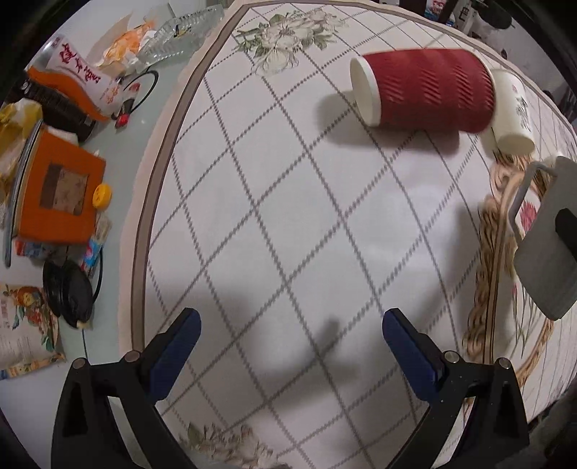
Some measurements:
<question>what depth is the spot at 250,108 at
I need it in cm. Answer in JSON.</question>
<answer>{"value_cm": 17.8}</answer>
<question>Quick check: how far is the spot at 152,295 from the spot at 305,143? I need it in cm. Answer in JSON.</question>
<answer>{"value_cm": 19.2}</answer>
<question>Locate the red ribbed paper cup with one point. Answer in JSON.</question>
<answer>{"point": [426, 92]}</answer>
